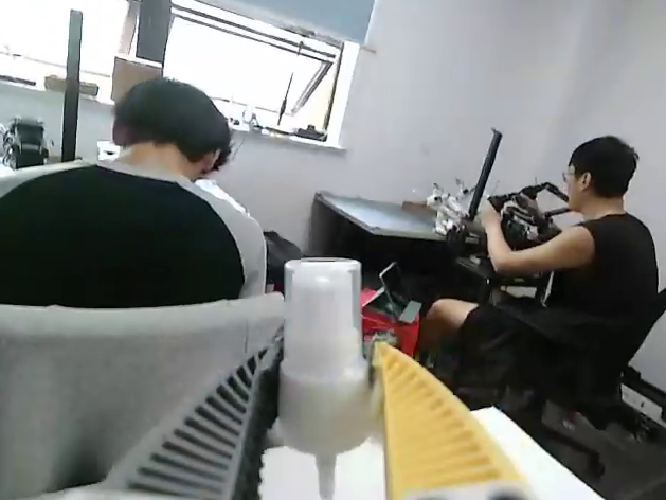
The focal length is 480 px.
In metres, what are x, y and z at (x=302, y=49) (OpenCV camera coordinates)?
(-0.144, -0.945, 2.264)

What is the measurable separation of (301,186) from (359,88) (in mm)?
577

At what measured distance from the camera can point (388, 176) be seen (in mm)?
2644

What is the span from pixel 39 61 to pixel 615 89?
2.720 metres

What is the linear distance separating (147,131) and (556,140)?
2603 mm

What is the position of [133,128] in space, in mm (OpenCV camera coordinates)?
(-336, -205, 813)

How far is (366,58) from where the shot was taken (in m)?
2.390

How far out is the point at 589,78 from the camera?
2655 millimetres

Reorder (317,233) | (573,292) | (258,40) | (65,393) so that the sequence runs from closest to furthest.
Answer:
(65,393)
(573,292)
(258,40)
(317,233)

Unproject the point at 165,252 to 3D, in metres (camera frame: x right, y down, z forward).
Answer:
(-0.247, 0.004, 0.709)

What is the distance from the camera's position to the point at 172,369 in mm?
492

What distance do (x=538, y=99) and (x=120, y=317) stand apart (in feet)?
9.573

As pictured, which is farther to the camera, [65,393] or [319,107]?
[319,107]

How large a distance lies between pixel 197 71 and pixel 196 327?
190.1cm

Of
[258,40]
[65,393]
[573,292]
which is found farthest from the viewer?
[258,40]

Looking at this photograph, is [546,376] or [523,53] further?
[523,53]

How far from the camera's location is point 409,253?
2.341 meters

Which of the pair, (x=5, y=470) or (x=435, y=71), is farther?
(x=435, y=71)

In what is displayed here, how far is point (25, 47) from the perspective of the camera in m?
1.826

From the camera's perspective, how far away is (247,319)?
526mm

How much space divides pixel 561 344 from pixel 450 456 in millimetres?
1704

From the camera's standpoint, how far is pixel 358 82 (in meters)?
2.414

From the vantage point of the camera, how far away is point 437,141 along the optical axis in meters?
2.702
